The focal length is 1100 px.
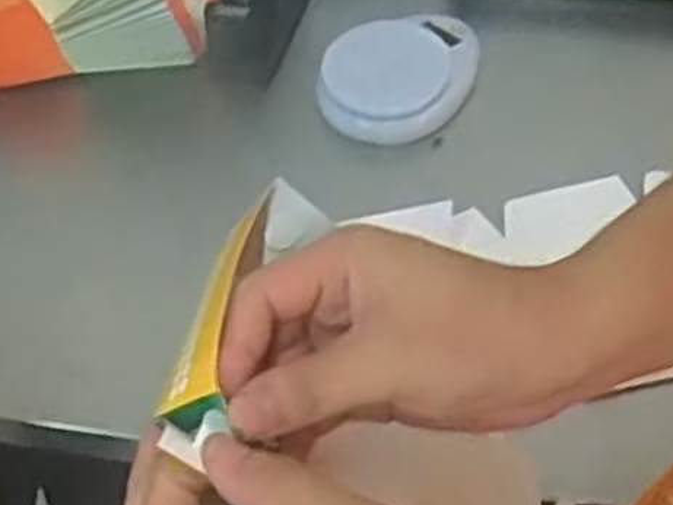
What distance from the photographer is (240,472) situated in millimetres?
361

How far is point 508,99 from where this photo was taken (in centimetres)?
92.3

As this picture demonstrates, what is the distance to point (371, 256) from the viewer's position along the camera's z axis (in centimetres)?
40.7

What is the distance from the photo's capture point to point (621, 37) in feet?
3.091

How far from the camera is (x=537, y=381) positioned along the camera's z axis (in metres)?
0.391

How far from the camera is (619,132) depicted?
880mm

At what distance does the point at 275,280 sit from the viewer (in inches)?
15.74

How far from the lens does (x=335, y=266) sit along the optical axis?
0.403 metres

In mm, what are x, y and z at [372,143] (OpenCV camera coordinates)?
(30, -91, 917)

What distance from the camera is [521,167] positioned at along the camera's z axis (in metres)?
0.873
